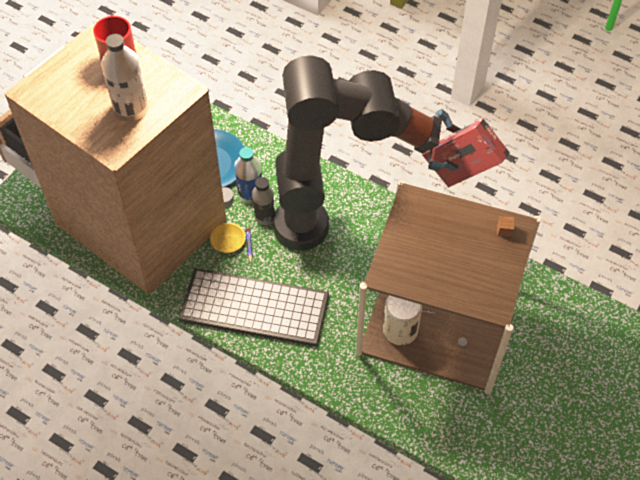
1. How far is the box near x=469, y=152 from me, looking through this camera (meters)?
2.08 m
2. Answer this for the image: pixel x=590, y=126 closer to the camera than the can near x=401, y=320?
no
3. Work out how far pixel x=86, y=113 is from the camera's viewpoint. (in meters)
1.89 m
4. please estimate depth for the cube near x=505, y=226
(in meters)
1.92 m
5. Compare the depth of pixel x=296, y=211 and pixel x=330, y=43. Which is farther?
pixel x=330, y=43
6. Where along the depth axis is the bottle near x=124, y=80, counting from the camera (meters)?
1.79 m
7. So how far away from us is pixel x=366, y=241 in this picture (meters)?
2.26 m
